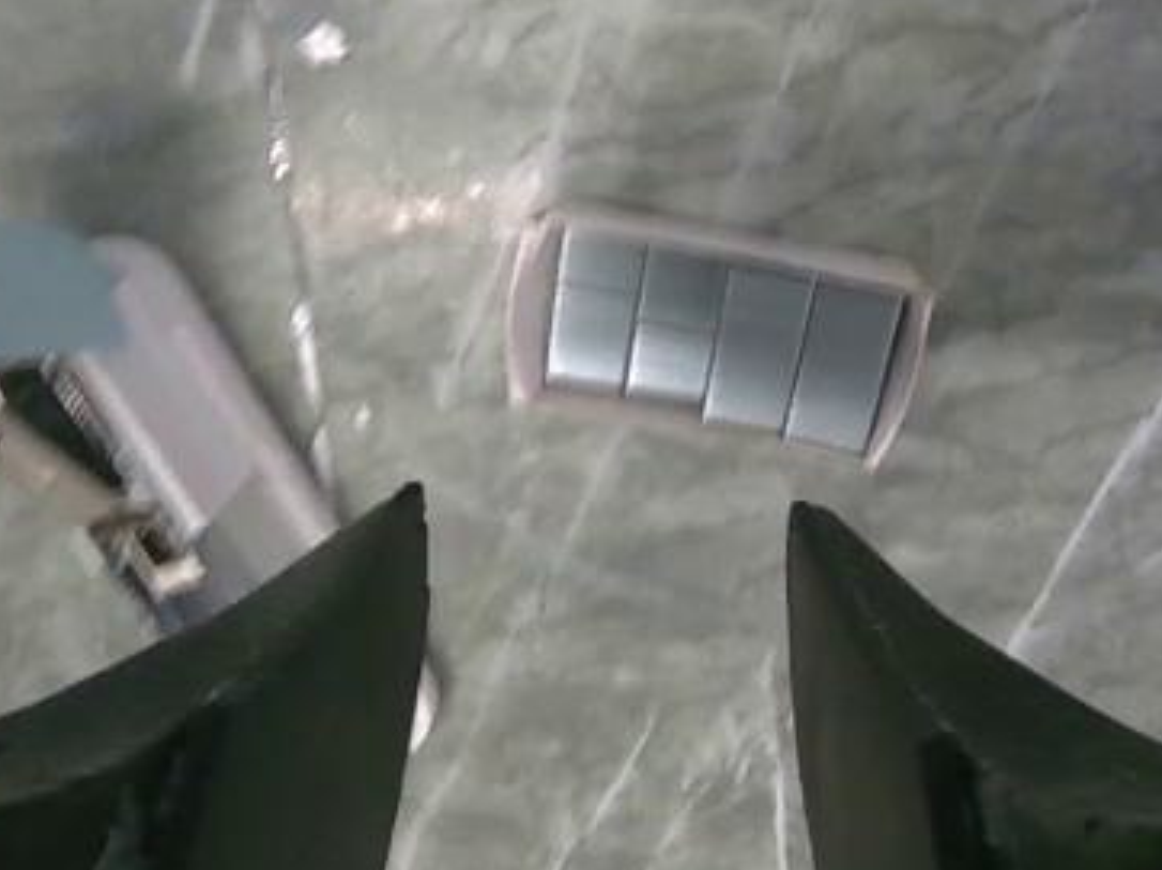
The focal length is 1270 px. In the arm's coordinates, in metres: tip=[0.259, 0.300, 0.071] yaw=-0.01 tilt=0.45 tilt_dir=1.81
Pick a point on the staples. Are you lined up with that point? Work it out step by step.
Staples: at (714, 335)
Going straight down, the gripper lands at: (654, 346)
Offset right in the picture ≈ 0.009 m
Offset up in the picture ≈ 0.002 m
Picture right, in the arm's axes = (cos(yaw), sin(yaw)) = (cos(-0.01), sin(-0.01)) = (1.000, -0.010)
Picture up, in the arm's axes = (-sin(yaw), cos(yaw)) = (0.010, 1.000)
Move = offset right × picture right + offset up × picture up = 0.009 × (1.000, -0.010) + 0.002 × (0.010, 1.000) = (0.009, 0.002) m
New position = tip + move = (0.259, 0.300) + (0.009, 0.002) = (0.268, 0.302) m
Distance to move = √(0.009² + 0.002²) = 0.009 m
Lined up (within 0.02 m)? 0.009 < 0.02, so yes
